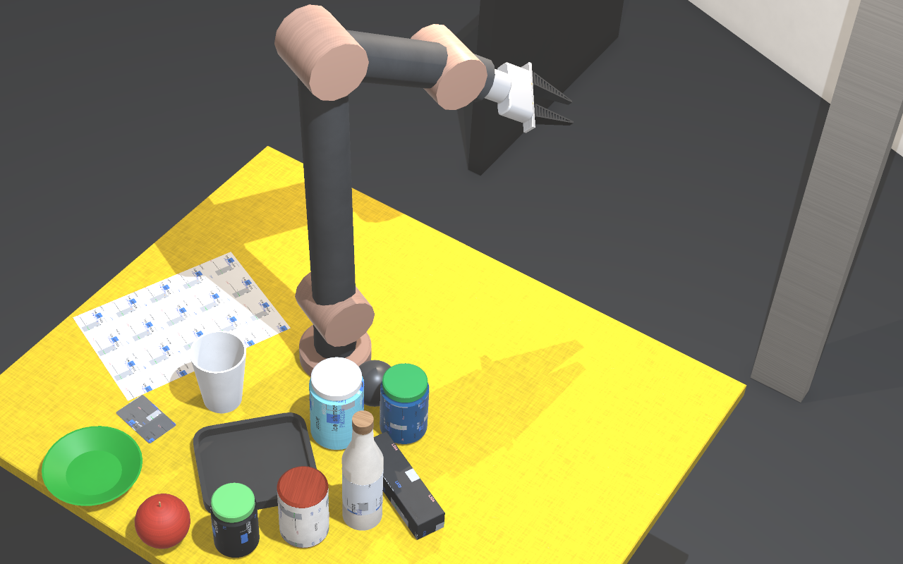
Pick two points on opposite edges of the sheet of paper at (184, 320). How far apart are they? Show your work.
Real span: about 29.4 cm
Opposite edges: (100, 359), (258, 288)
Span in pixels = sqrt((258 - 100)^2 + (359 - 288)^2) = 173 px
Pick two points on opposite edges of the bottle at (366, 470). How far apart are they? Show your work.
Real span: about 5.8 cm
Opposite edges: (342, 470), (382, 470)
Span in pixels = 382 - 342 = 40 px
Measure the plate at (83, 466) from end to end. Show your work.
Real span: about 15.0 cm
Opposite edges: (42, 474), (142, 457)
Span in pixels = sqrt((142 - 42)^2 + (474 - 457)^2) = 101 px
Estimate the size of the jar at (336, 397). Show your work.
Real span: about 14.9 cm
Opposite edges: (336, 357), (336, 449)
Span in pixels = 449 - 357 = 92 px
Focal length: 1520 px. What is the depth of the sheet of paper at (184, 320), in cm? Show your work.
Distance = focal length * real span / span in pixels = 1520 * 29.4 / 173 = 258.3 cm
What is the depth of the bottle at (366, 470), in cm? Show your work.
Distance = focal length * real span / span in pixels = 1520 * 5.8 / 40 = 220.4 cm
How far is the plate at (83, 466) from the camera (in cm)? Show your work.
Distance = focal length * real span / span in pixels = 1520 * 15.0 / 101 = 225.7 cm
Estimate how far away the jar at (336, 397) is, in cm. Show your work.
Distance = focal length * real span / span in pixels = 1520 * 14.9 / 92 = 246.2 cm
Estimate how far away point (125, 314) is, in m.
2.55
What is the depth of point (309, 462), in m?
2.35
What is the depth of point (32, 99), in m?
4.28
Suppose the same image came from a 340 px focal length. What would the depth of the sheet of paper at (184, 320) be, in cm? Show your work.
Distance = focal length * real span / span in pixels = 340 * 29.4 / 173 = 57.8 cm
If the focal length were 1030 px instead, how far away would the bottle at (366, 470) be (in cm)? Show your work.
Distance = focal length * real span / span in pixels = 1030 * 5.8 / 40 = 149.3 cm
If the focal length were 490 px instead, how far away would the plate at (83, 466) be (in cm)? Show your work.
Distance = focal length * real span / span in pixels = 490 * 15.0 / 101 = 72.8 cm
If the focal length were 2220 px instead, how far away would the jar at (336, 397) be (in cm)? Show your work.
Distance = focal length * real span / span in pixels = 2220 * 14.9 / 92 = 359.5 cm
